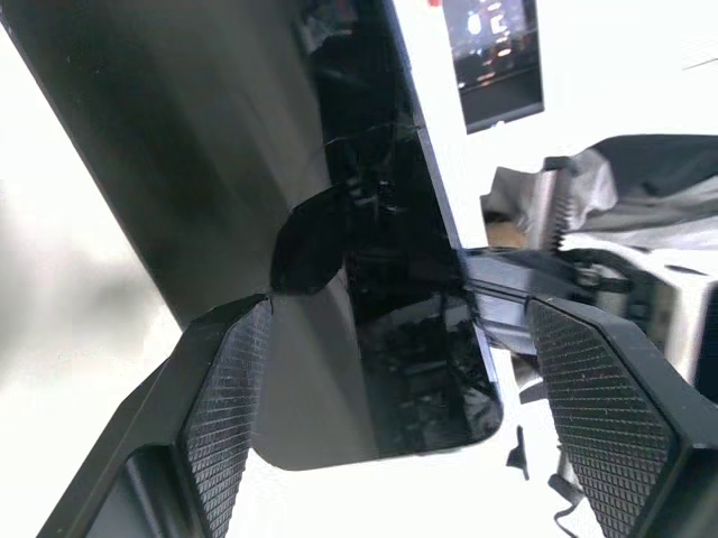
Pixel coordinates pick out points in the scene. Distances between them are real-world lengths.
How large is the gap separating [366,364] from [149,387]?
67 millimetres

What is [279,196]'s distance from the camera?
111mm

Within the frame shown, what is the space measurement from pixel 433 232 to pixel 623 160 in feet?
2.901

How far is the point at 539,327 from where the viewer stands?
99 mm

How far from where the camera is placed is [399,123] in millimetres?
101

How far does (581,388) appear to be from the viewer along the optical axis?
80 millimetres

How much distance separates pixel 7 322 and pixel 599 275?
0.546ft

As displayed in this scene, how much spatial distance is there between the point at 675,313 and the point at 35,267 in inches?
7.06

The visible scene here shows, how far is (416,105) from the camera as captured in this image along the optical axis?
0.327 ft

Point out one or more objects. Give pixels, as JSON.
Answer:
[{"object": "phone", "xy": [336, 168]}]

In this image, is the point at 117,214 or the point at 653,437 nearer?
the point at 653,437

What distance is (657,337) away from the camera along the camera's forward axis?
0.139 metres

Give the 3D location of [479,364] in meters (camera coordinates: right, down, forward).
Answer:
(0.034, 0.027, 0.125)

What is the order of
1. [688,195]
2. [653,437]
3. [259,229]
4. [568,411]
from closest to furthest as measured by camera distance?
[653,437], [568,411], [259,229], [688,195]

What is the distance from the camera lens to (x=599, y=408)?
0.073m

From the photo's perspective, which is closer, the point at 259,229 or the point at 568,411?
the point at 568,411

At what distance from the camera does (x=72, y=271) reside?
10.9 centimetres

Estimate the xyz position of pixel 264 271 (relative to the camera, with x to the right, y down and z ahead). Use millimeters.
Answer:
(-26, 1, 120)
